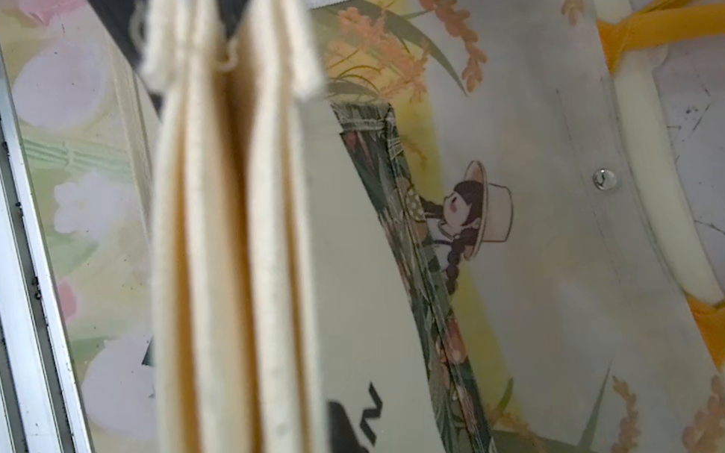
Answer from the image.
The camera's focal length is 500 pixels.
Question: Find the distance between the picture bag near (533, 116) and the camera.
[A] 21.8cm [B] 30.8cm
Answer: [B]

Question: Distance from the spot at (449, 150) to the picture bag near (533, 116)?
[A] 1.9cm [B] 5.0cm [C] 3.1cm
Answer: [B]

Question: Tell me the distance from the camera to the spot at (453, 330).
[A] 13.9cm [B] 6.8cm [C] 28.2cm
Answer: [C]

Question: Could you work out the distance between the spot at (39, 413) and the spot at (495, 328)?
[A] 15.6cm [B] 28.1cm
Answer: [B]

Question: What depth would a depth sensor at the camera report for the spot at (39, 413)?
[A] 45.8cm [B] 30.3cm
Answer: [B]

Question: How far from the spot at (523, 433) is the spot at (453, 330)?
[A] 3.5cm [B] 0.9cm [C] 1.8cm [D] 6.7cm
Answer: [D]

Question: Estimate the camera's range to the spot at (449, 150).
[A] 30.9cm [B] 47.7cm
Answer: [A]

